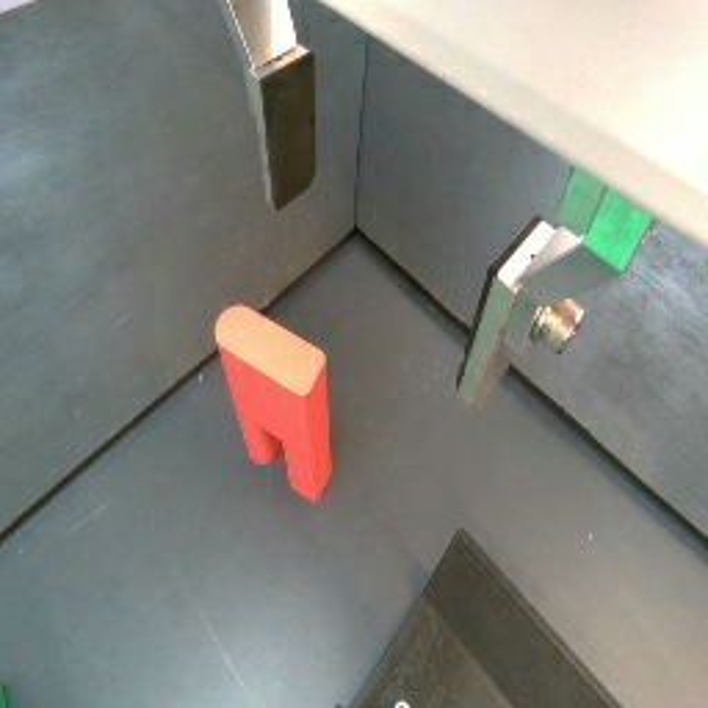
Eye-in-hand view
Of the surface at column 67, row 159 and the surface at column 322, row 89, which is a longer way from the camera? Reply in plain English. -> It would be the surface at column 322, row 89.
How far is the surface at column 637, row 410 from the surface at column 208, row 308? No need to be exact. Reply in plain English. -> Close to 32 centimeters.
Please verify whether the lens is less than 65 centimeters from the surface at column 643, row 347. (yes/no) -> Yes.
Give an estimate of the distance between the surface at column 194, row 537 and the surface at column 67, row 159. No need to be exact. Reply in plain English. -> Roughly 21 centimeters.
